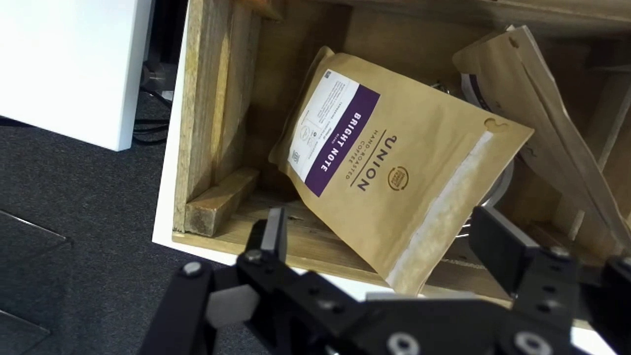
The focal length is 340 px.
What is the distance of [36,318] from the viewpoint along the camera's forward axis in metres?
1.499

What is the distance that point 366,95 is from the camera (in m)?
0.265

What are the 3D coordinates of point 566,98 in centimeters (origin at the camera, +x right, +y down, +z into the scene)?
(24.9, -7.6, 32.8)

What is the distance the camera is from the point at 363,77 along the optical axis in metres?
0.269

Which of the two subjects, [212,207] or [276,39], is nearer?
[212,207]

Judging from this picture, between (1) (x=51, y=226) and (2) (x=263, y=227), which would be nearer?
(2) (x=263, y=227)

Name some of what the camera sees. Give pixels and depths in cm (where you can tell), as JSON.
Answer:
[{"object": "coffee bag", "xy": [409, 143], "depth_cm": 23.4}, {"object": "white label", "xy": [323, 118], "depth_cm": 28.9}, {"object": "box", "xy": [194, 108], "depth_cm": 23.3}, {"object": "deep purple band", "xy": [342, 140]}]

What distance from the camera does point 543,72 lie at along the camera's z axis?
0.159 meters

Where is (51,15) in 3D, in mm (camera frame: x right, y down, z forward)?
(-272, -170, 355)

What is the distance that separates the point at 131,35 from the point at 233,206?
8.56 inches

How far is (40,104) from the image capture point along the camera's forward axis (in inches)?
14.96

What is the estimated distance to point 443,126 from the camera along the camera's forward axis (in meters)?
0.219

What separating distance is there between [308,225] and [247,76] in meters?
0.156

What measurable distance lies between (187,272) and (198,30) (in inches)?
6.75

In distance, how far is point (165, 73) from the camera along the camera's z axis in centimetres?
42.8

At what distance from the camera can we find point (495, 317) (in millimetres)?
81

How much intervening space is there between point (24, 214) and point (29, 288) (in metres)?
0.346

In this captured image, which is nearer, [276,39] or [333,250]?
[333,250]
